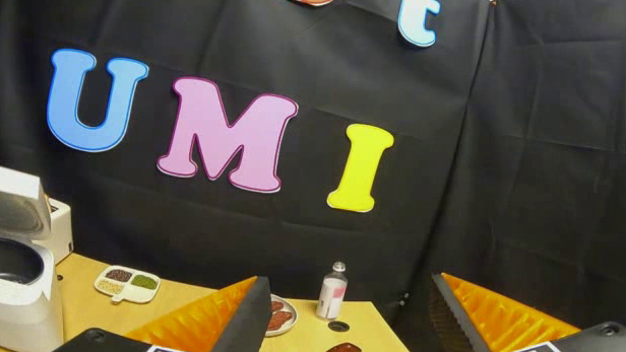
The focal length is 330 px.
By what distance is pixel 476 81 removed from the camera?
1058 millimetres

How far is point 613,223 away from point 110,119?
138.4 centimetres

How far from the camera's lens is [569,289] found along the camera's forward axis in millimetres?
624

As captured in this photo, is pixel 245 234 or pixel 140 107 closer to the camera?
pixel 140 107

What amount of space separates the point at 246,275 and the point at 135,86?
702 millimetres

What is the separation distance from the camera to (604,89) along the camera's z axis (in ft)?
2.04

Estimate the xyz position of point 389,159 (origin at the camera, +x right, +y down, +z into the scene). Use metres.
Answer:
(0.244, -0.057, 1.023)

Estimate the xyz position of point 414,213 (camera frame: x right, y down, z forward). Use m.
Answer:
(0.343, 0.153, 1.083)

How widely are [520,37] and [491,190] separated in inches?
25.57

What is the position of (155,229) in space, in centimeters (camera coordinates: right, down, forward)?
(-46.2, 19.1, 87.3)

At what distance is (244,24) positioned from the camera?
835mm

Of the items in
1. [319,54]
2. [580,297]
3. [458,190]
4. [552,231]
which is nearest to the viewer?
[580,297]

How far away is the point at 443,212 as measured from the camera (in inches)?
42.43

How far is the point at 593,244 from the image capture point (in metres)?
0.60

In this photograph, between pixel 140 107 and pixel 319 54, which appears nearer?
pixel 140 107

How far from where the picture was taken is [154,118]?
0.82 m

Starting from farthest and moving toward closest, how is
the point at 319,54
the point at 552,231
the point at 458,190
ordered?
1. the point at 458,190
2. the point at 319,54
3. the point at 552,231

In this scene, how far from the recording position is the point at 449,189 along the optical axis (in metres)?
1.08

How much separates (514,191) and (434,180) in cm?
29.6

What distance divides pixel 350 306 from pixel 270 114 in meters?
0.66

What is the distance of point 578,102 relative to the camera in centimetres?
69.7

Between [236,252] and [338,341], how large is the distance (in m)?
0.43
